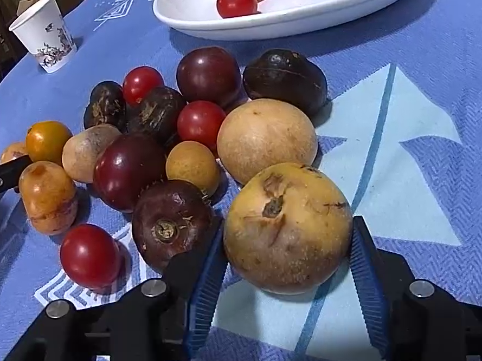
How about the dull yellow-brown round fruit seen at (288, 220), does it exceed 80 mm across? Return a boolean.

false

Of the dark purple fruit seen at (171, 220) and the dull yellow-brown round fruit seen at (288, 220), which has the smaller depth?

dull yellow-brown round fruit

